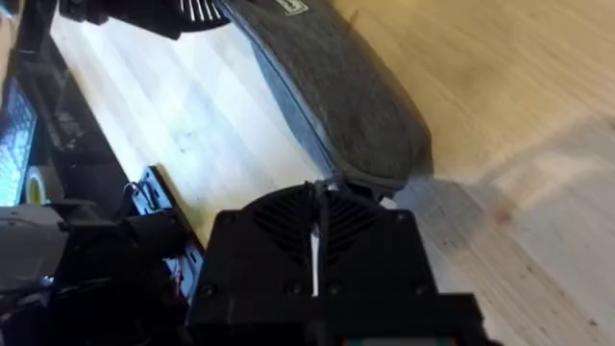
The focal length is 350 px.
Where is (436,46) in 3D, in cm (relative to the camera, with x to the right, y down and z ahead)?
(9.8, -9.5, 27.5)

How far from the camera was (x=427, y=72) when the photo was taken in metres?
0.28

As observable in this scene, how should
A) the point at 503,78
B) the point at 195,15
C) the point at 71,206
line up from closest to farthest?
the point at 503,78
the point at 195,15
the point at 71,206

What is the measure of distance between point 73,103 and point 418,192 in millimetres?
669

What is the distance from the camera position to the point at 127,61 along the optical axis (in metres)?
0.54

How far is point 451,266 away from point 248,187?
0.23 m

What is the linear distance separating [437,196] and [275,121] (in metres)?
0.18

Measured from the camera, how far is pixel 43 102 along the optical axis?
656 millimetres

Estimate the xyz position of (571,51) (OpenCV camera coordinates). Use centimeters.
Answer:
(16.8, -7.6, 22.7)

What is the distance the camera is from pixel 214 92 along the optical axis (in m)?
0.43

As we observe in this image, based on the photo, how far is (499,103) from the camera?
253 mm

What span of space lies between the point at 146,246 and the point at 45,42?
0.58 m

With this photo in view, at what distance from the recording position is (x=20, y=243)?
307 millimetres

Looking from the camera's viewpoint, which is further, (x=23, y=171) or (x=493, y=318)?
(x=23, y=171)

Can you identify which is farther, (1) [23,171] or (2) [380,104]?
(1) [23,171]

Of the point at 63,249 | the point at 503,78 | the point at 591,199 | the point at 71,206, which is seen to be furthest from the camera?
the point at 71,206

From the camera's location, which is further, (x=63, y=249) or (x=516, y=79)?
(x=63, y=249)

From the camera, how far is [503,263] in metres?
0.26

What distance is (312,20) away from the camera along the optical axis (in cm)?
29.1

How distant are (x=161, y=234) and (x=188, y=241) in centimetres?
3.6

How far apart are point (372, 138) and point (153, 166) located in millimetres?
372

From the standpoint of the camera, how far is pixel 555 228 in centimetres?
23.7

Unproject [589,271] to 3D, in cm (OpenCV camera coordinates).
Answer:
(18.1, 6.7, 22.8)
